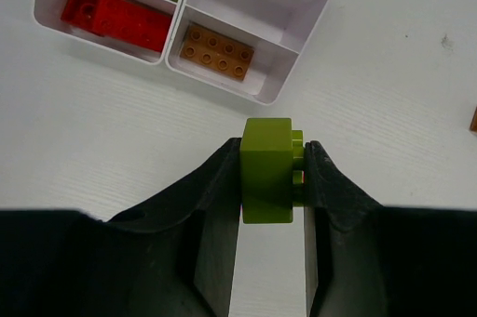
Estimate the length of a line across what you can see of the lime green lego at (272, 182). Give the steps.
True size ≈ 4.3 cm
Edges: (272, 118), (272, 223)
Size in pixels = 223 − 118 = 105 px
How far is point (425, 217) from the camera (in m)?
0.034
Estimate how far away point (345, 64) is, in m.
0.384
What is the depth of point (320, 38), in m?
0.375
